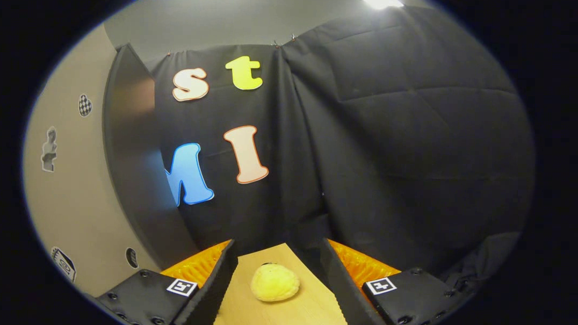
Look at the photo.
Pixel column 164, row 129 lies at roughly 608 mm from the camera.
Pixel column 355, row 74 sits 606 mm from the camera.
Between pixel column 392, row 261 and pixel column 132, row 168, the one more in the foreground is pixel column 132, row 168.
